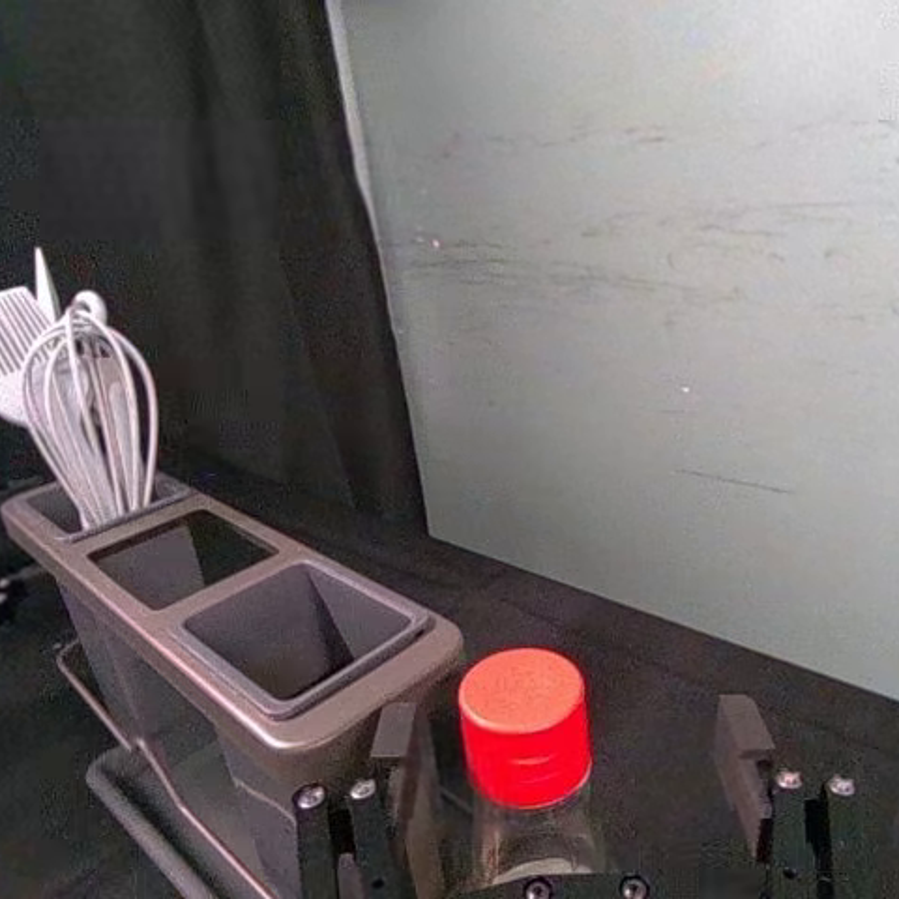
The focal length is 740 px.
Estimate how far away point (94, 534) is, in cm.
27.6
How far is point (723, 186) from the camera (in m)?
0.638
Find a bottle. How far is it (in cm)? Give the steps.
Pixel: (525, 729)
Opposite edges: (468, 772), (591, 757)
Size in the image = sqrt((591 - 468)**2 + (772 - 757)**2) = 124 px
Physical size ~ 2.8 cm
Distance = focal length * physical size / size in the image = 740 * 2.8 / 124 = 16.7 cm
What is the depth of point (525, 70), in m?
0.715
